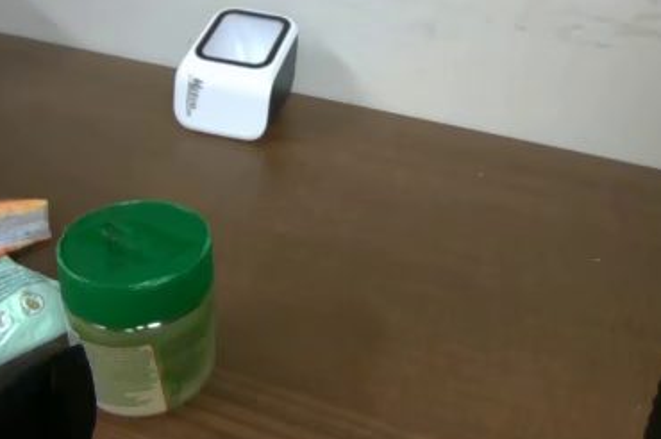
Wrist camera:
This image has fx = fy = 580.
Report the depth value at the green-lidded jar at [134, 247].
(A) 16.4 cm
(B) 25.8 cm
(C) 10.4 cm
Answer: B
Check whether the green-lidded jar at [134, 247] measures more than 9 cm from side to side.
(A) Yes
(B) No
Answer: B
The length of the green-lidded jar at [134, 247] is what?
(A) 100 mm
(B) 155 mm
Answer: A
